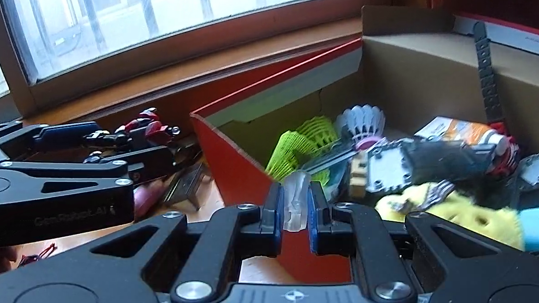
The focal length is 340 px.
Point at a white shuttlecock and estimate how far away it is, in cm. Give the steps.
Position in the image: (363, 120)
Endpoints: (335, 129), (384, 117)
Size in pixels = √((384 - 335)² + (129 - 117)²) = 50 px
True size ≈ 6.1 cm
Depth = focal length · true size / size in pixels = 340 · 6.1 / 50 = 41.5 cm
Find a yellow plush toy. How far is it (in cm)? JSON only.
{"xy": [500, 225], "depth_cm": 16.3}
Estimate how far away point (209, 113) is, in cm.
32.8
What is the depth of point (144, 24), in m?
0.63
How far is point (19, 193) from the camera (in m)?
0.10
